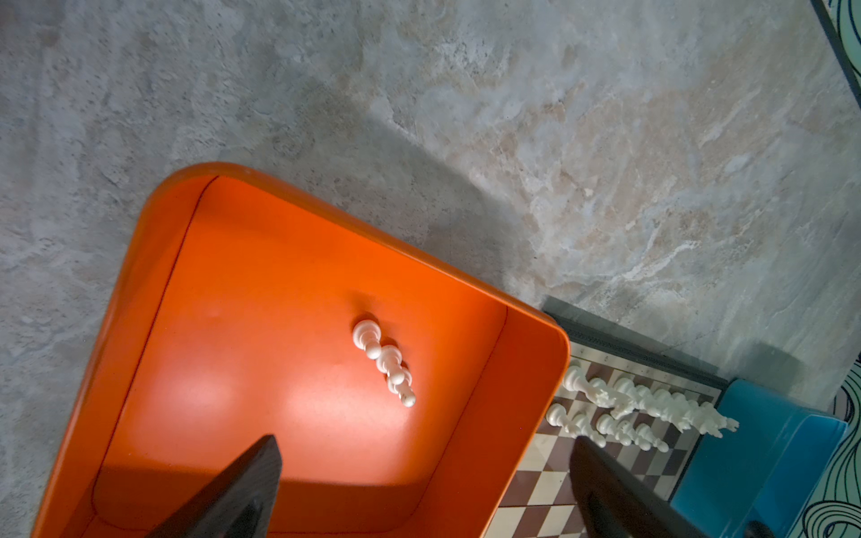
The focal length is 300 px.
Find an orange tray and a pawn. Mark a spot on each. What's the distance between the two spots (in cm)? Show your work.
Orange tray: at (225, 359), depth ≈ 15.0 cm
Pawn: at (366, 331), depth ≈ 16.6 cm
Difference across the image ≈ 6.7 cm
Depth difference = 16.6 - 15.0 = 1.6 cm
Total distance = sqrt(difference across the image^2 + depth difference^2) = sqrt(6.7^2 + 1.6^2) = 6.9 cm
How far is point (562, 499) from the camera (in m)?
0.268
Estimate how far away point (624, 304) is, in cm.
25.7
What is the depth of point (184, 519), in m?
0.063
